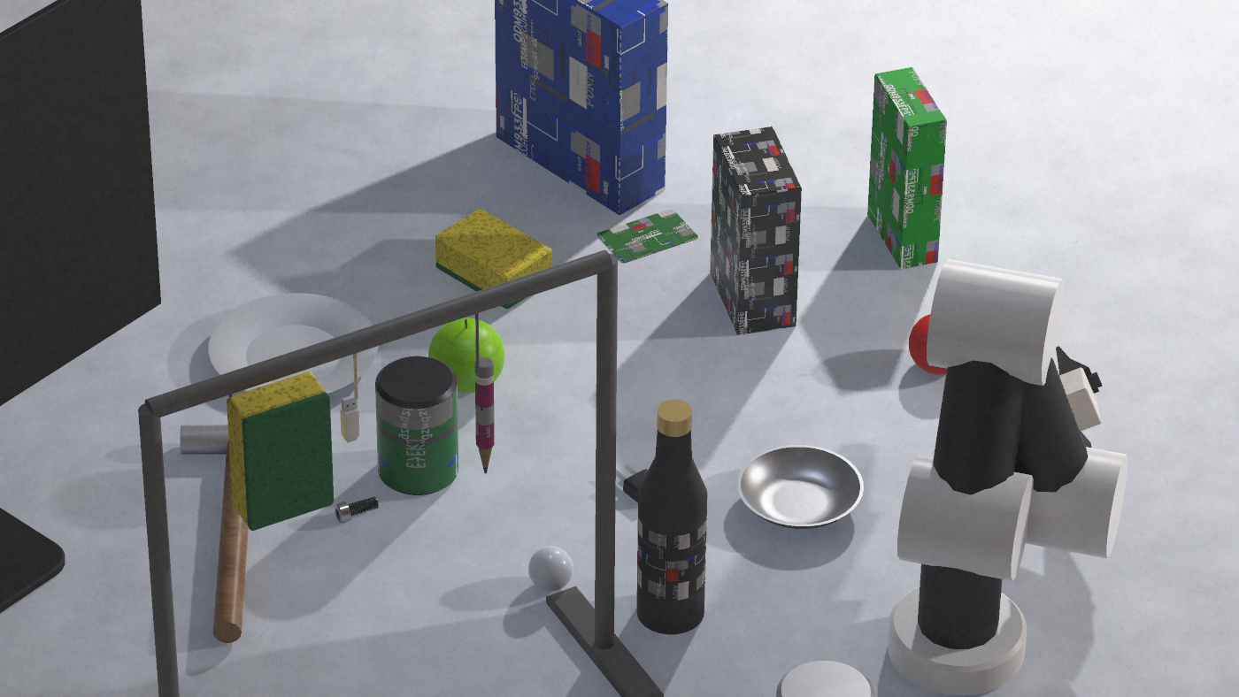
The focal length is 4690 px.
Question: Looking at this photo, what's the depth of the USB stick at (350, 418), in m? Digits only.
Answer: 3.80

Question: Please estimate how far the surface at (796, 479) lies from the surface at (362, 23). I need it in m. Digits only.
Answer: 0.85

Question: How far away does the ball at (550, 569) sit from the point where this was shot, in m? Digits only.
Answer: 4.15

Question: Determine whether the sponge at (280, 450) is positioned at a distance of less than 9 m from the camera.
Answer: Yes

